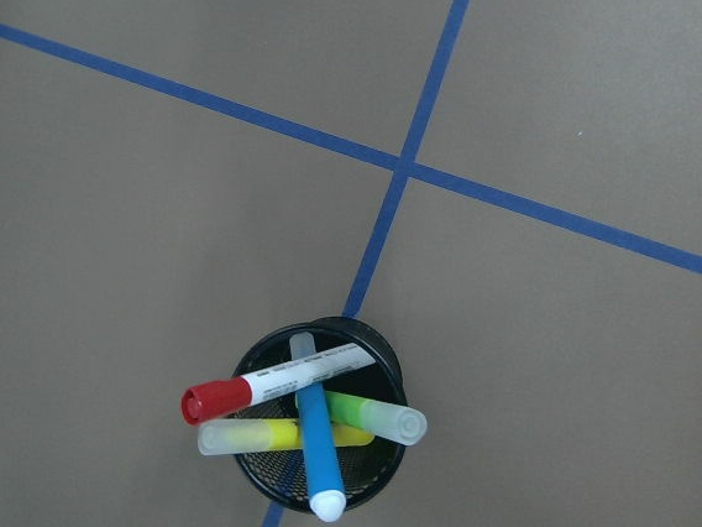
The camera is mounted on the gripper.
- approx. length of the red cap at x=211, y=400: 2.8 cm
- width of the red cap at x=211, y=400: 1.3 cm
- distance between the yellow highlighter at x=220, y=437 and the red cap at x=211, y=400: 2.7 cm
